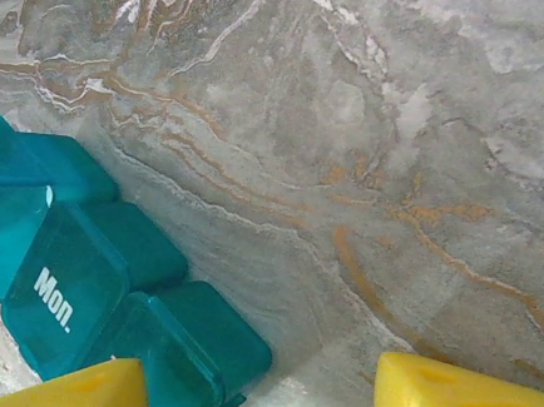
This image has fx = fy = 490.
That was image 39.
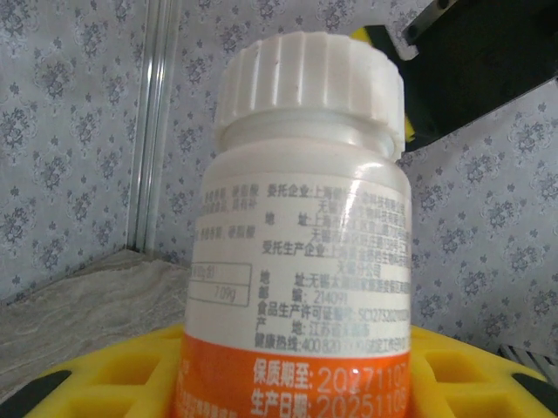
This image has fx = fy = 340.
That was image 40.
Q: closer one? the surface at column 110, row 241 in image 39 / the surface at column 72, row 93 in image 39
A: The surface at column 110, row 241 in image 39
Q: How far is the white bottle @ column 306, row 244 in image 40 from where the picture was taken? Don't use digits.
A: Six centimetres
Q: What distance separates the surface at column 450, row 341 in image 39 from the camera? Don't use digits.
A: Nine centimetres
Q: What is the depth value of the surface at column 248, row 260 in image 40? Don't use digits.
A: Six centimetres
